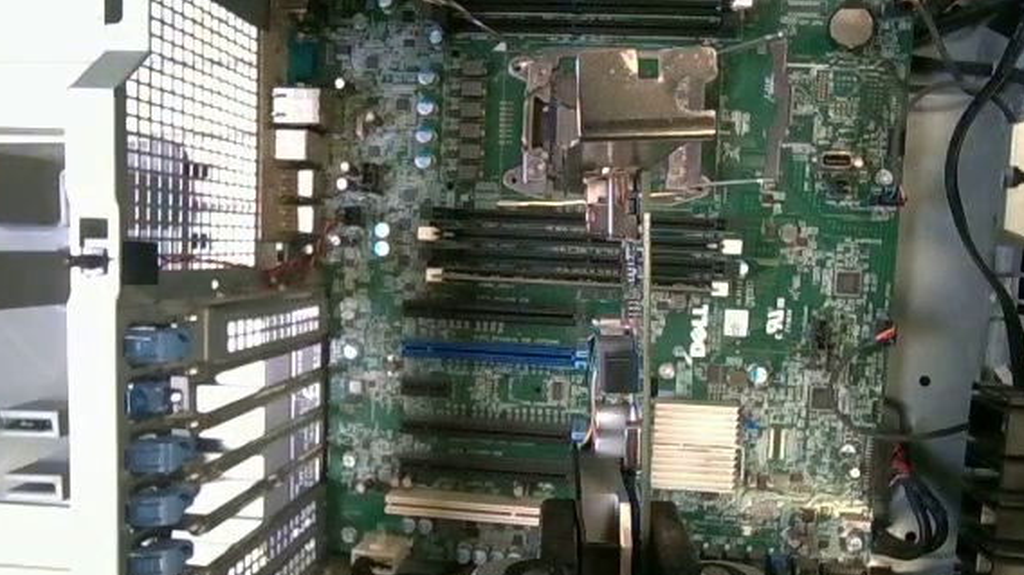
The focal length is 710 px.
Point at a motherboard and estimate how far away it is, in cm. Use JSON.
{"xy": [478, 289], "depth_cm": 36.3}
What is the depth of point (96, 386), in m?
0.225
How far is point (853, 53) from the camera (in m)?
0.335
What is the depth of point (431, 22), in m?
0.354
